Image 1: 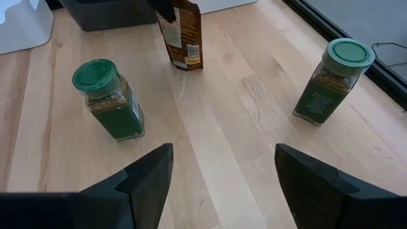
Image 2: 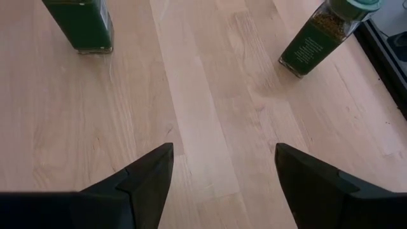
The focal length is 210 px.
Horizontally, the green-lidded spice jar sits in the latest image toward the right.
